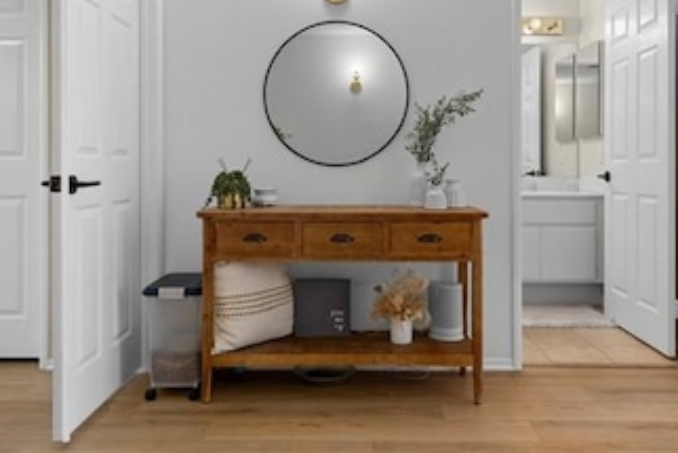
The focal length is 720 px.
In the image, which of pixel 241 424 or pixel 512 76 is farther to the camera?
pixel 512 76

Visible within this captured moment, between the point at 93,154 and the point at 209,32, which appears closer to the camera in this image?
the point at 93,154

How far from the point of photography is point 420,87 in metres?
3.50

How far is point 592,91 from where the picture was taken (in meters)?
5.16

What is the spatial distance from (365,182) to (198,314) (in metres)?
1.02

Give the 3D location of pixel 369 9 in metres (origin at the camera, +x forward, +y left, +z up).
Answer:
(3.48, -0.15, 1.07)

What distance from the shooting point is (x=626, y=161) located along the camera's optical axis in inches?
165

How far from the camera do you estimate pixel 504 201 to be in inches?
138

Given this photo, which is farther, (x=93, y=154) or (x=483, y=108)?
(x=483, y=108)

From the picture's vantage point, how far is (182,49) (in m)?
3.48

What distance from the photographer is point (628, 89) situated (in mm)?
4137

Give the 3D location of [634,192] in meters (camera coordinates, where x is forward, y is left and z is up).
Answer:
(4.07, -1.67, 0.20)

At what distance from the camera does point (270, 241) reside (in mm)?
3048

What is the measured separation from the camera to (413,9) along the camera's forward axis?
3.47 metres

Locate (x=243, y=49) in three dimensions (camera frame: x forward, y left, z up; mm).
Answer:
(3490, 470, 871)

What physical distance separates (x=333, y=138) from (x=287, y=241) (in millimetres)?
712

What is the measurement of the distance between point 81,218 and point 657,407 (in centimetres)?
243

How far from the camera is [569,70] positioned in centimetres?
537

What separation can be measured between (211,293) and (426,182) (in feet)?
3.68

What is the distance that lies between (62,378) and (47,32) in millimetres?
1841

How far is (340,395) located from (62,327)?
1228 mm
